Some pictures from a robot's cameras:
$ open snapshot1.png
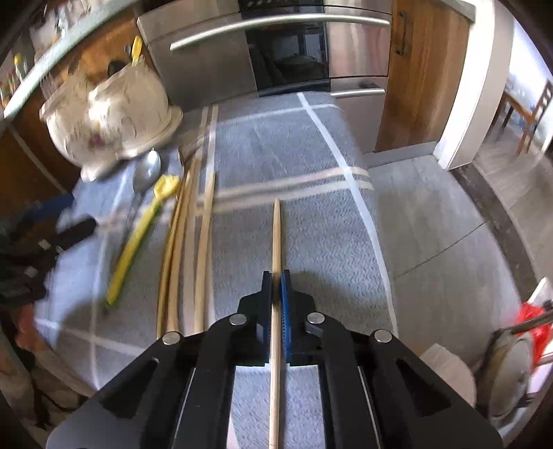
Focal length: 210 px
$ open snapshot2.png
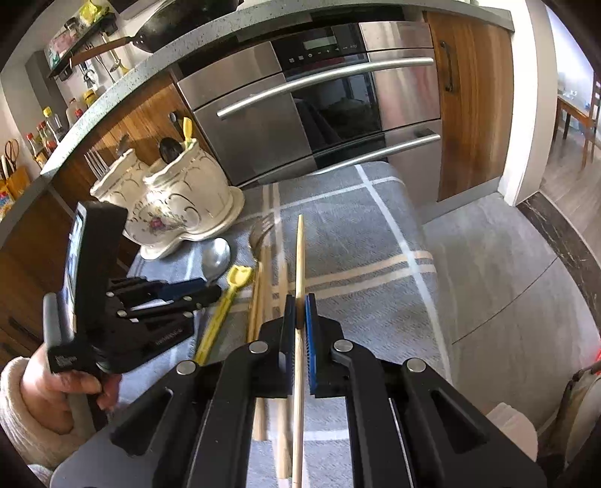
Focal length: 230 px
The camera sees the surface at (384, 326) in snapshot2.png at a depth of 0.159 meters.
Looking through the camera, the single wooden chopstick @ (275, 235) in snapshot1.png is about 0.144 meters away.
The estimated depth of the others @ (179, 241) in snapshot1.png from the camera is 0.154 meters.
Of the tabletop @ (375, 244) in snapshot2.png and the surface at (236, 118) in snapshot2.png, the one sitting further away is the surface at (236, 118) in snapshot2.png.
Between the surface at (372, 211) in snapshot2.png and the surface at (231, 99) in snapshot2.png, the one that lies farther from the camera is the surface at (231, 99) in snapshot2.png.
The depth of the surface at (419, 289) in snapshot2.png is 0.166 meters.
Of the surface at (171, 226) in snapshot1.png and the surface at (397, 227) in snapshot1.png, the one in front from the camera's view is the surface at (171, 226) in snapshot1.png.
